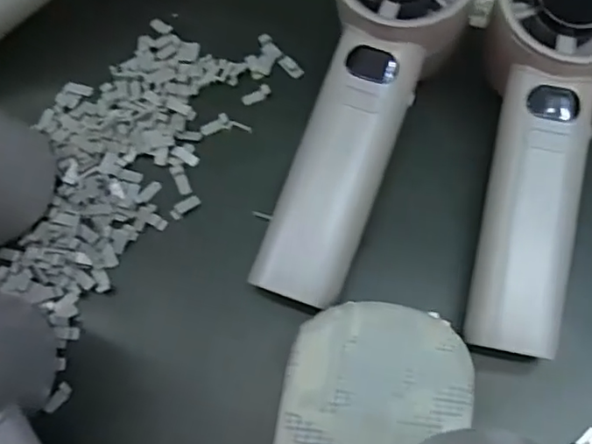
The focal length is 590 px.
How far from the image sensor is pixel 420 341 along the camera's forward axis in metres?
0.19

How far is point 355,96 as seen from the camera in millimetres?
221

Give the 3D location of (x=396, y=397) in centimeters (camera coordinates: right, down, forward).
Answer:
(3.2, 5.5, 18.4)

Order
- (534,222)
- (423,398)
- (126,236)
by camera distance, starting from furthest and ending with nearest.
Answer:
(126,236)
(534,222)
(423,398)

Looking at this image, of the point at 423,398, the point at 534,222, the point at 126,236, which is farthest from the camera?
the point at 126,236

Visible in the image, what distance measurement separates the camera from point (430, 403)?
183mm

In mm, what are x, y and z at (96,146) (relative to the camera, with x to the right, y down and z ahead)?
(-81, -31, 259)

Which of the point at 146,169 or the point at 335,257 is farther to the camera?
the point at 146,169

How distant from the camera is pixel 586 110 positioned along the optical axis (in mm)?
209

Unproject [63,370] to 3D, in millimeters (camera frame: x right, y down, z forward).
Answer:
(-84, 55, 231)

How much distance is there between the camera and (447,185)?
262mm

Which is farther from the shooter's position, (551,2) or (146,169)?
(146,169)

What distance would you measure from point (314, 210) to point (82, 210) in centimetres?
9.7

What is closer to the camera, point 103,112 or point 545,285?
point 545,285

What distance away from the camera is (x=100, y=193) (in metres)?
0.25

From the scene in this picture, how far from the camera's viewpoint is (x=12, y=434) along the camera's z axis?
0.19 m

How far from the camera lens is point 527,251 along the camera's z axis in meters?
0.20

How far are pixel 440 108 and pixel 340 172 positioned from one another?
0.248 ft

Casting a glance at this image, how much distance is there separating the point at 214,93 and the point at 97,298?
0.324ft

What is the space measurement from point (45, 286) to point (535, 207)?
18.8 centimetres

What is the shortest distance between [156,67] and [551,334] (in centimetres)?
20.0

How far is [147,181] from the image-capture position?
0.844 feet
